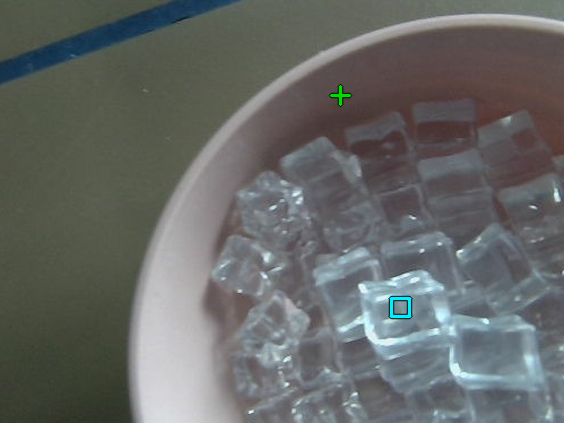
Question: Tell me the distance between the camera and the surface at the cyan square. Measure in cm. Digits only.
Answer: 18.1

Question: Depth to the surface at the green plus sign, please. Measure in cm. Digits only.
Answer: 16.8

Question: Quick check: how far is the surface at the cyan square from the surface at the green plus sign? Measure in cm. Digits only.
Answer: 7.6

